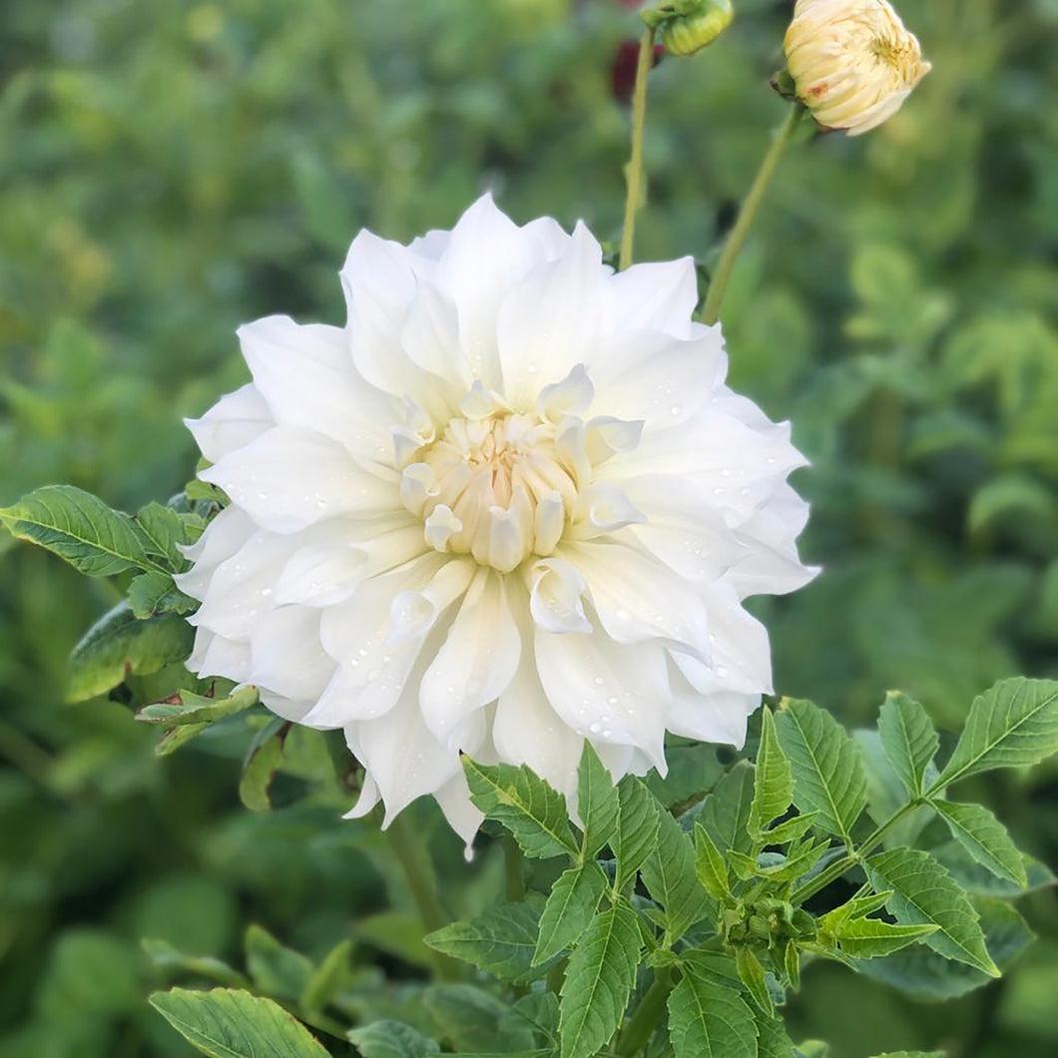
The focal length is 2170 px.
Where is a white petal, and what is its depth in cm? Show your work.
Position in the image: (300, 481)
Opposite edges: (204, 471), (398, 494)
Apparent size = sqrt((398 - 204)**2 + (494 - 471)**2) = 195 px
True size ~ 5.6 cm
Depth = focal length * true size / apparent size = 2170 * 5.6 / 195 = 62.3 cm
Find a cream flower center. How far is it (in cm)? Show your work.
Position in the image: (494, 489)
Opposite edges: (403, 495), (575, 482)
Apparent size = sqrt((575 - 403)**2 + (495 - 482)**2) = 172 px
True size ~ 5.1 cm
Depth = focal length * true size / apparent size = 2170 * 5.1 / 172 = 64.3 cm
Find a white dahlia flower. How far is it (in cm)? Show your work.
Position in the image: (492, 514)
Opposite edges: (207, 530), (804, 504)
Apparent size = sqrt((804 - 207)**2 + (530 - 504)**2) = 598 px
True size ~ 17.4 cm
Depth = focal length * true size / apparent size = 2170 * 17.4 / 598 = 63.1 cm
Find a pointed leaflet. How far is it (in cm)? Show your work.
Position in the image: (822, 766)
Opposite edges: (794, 700), (850, 842)
Apparent size = sqrt((850 - 794)**2 + (842 - 700)**2) = 153 px
True size ~ 4.4 cm
Depth = focal length * true size / apparent size = 2170 * 4.4 / 153 = 62.4 cm
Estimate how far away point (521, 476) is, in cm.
63.4
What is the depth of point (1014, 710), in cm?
62.2
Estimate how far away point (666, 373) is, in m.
0.629
